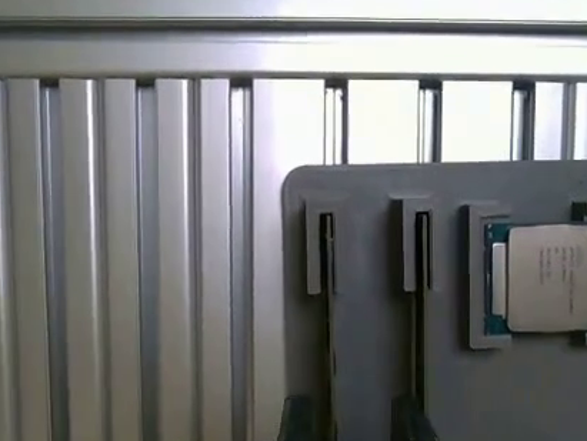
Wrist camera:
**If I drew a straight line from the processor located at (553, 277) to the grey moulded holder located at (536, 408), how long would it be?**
6.0 cm

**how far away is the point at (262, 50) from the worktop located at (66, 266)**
12.4 cm

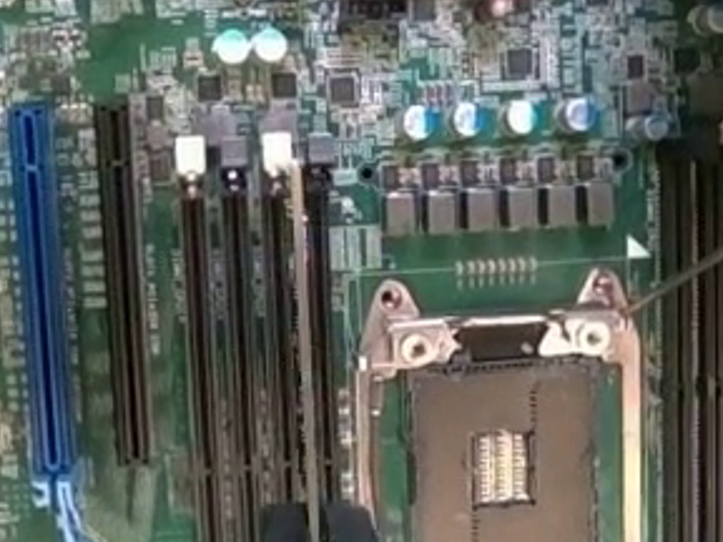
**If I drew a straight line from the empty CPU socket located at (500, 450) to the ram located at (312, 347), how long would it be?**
5.8 cm

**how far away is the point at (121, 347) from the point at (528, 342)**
10.6 cm

